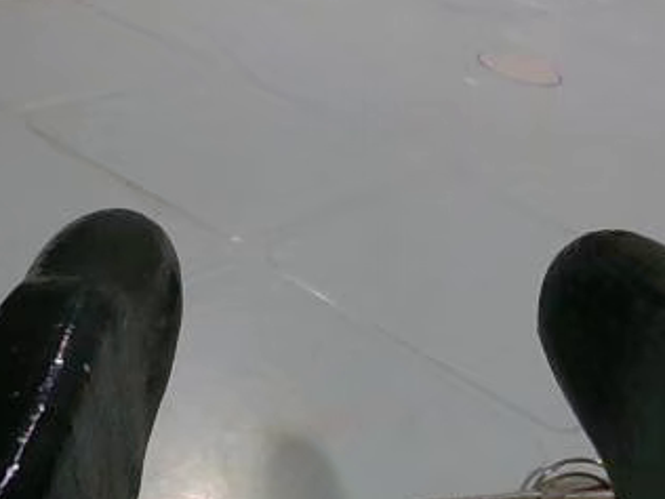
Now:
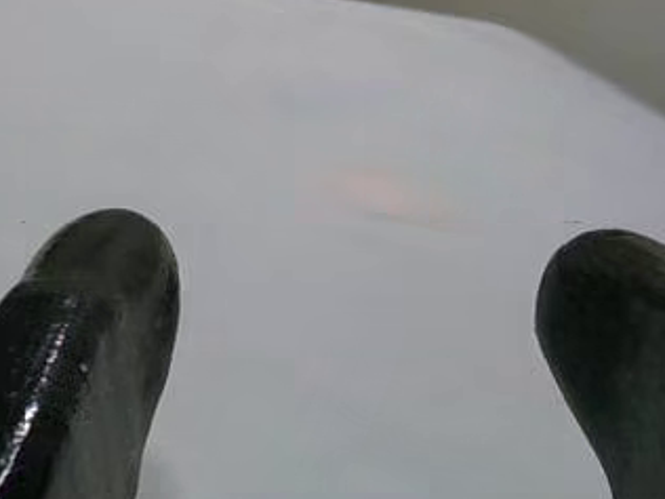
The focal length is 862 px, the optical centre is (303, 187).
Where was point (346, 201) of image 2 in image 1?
[519, 72]
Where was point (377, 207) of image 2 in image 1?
[547, 80]
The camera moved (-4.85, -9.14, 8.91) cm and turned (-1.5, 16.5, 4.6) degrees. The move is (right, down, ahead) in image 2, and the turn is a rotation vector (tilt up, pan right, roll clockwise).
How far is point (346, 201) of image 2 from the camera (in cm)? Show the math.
Match in image 1: (519, 72)
Lens distortion: small
Corrected for the turn = (519, 72) rotated by (1.5, -16.5, -4.6) degrees = (256, 46)
Parallax in y = 46 - 201 = -155 px
Pixels from centre = 46 - 187 = -141 px
Depth = (focal length * move down - pixels from centre * move ahead) / parallax = (862 * (-9.14) - (-141) * 8.91) / (-155) = (-7878.68 - (-1256.31)) / (-155) = -6622.37 / (-155) = 42.7 cm
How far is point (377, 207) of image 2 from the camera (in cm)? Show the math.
Match in image 1: (547, 80)
Lens distortion: small
Corrected for the turn = (547, 80) rotated by (1.5, -16.5, -4.6) degrees = (283, 52)
Parallax in y = 52 - 207 = -155 px
Pixels from centre = 52 - 187 = -135 px
Depth = (focal length * move down - pixels from centre * move ahead) / parallax = (862 * (-9.14) - (-135) * 8.91) / (-155) = (-7878.68 - (-1202.85)) / (-155) = -6675.83 / (-155) = 43.1 cm
